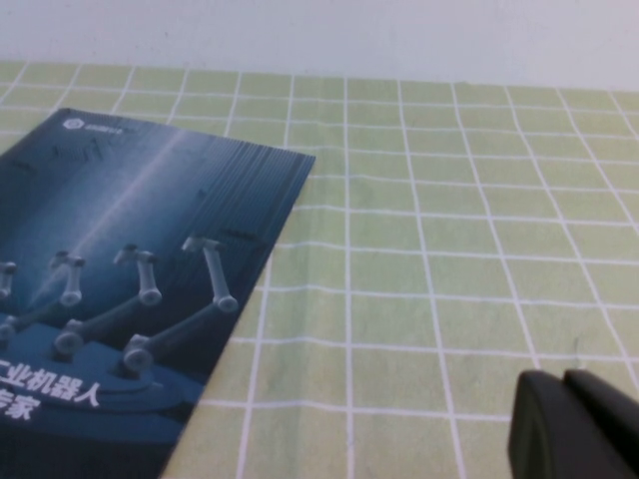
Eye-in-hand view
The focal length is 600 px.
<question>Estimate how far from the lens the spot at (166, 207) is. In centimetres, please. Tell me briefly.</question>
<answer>Seen from the camera, the spot at (166, 207) lies at a depth of 39.7 centimetres.</answer>
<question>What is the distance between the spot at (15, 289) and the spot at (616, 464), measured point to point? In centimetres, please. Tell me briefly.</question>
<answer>The Euclidean distance from the spot at (15, 289) to the spot at (616, 464) measures 32.2 centimetres.</answer>
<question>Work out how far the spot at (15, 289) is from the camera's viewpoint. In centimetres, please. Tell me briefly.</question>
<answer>In camera coordinates, the spot at (15, 289) has a depth of 33.0 centimetres.</answer>
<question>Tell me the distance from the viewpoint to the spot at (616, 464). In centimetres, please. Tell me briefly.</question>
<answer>Looking through the camera, the spot at (616, 464) is about 8.1 centimetres away.</answer>
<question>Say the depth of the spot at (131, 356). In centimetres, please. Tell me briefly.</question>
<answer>Relative to the camera, the spot at (131, 356) sits at a depth of 30.0 centimetres.</answer>
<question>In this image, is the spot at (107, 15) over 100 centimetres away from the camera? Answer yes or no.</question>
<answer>no</answer>
